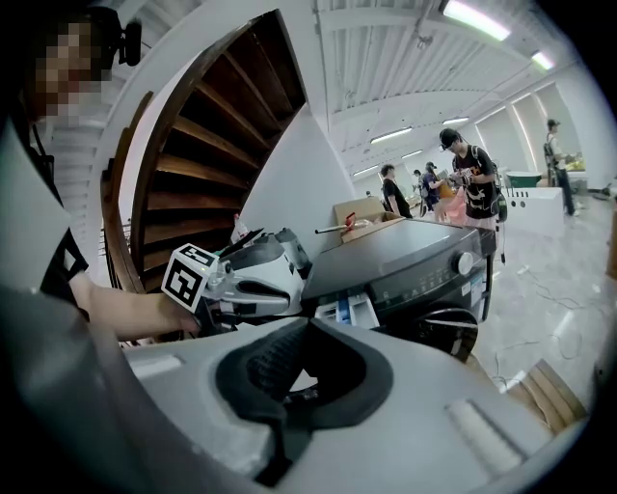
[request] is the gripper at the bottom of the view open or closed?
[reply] it looks slightly open
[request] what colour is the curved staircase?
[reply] dark brown
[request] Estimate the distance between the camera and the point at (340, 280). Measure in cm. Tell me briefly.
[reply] 44.5 centimeters, roughly.
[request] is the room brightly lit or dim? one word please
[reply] bright
